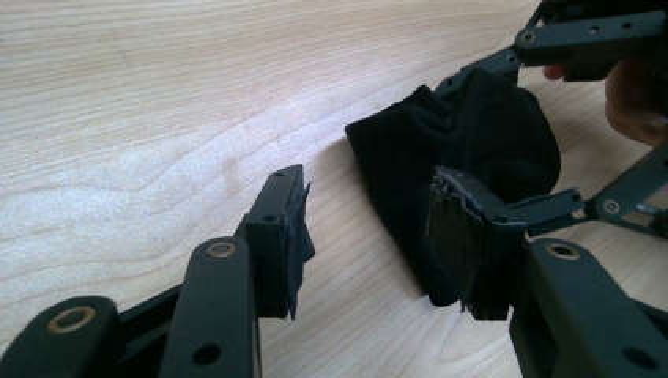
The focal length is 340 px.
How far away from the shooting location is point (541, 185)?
0.145 m

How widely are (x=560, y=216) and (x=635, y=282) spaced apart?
0.140m

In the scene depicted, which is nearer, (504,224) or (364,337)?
(504,224)

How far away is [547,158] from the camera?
145 mm

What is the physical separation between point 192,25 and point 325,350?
14.4cm

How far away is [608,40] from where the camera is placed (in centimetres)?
13.4

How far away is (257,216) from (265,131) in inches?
2.99

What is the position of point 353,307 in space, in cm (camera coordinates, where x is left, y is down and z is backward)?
(-0.8, 4.9, -14.1)

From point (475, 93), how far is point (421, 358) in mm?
112

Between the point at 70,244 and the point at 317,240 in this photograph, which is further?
the point at 317,240

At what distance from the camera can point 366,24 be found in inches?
7.01

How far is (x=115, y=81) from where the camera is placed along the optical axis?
128 mm

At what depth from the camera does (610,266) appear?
0.205 m

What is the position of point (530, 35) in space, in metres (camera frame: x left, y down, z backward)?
(-0.085, -0.067, -0.147)

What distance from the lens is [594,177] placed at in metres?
0.218

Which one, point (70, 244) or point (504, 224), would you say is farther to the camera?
point (70, 244)

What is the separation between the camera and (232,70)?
14.5cm

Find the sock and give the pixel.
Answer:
[452, 163]
